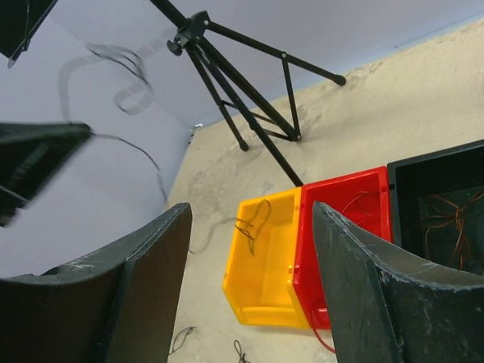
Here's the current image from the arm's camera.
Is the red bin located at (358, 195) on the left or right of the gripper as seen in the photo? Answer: right
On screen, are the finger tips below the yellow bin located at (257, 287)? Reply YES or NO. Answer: NO
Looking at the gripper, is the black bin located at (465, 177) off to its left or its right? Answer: right
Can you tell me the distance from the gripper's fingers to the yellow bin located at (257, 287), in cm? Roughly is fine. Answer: about 39 centimetres
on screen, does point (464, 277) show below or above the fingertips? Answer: below
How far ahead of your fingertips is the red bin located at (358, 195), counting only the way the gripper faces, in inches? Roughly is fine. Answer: about 7 inches
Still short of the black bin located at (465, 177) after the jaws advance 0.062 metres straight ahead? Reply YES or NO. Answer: YES
